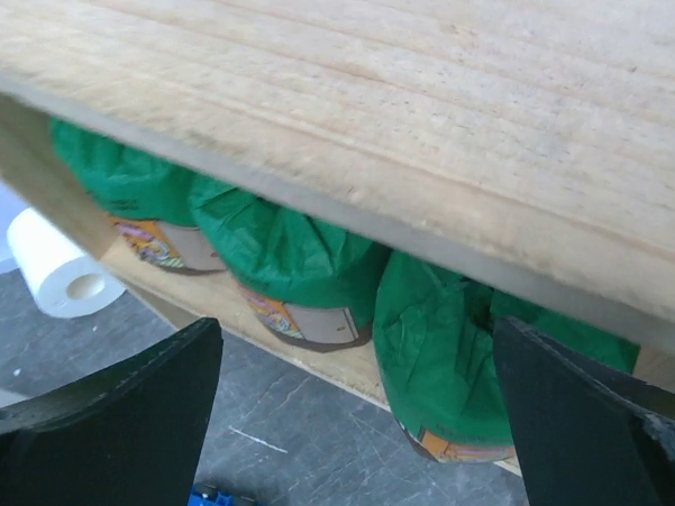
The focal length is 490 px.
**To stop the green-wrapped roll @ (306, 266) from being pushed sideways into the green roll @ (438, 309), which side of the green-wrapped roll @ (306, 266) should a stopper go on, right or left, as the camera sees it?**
right

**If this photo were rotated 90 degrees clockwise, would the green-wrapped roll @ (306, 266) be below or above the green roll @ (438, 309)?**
above

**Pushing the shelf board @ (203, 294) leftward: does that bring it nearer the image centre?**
no

